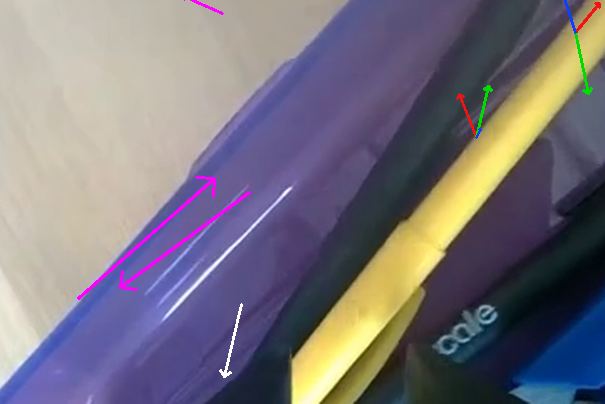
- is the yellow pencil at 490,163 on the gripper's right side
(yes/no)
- yes
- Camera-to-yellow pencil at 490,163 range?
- 4.3 in
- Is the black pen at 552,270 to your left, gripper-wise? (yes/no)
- no
